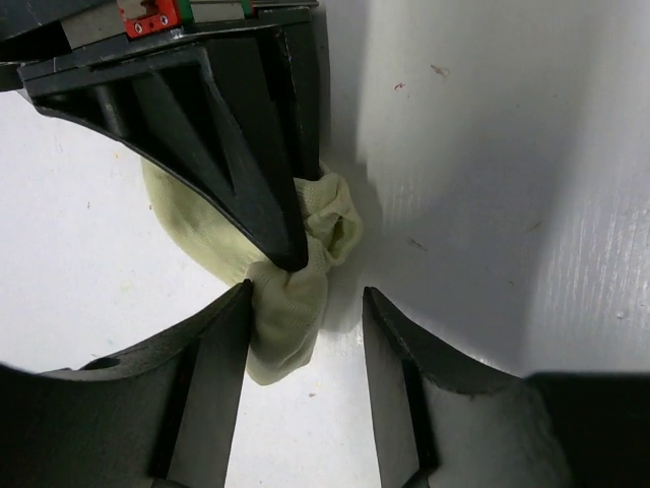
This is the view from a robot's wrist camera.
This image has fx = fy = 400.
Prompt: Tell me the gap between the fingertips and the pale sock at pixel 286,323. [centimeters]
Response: about 1.4 centimeters

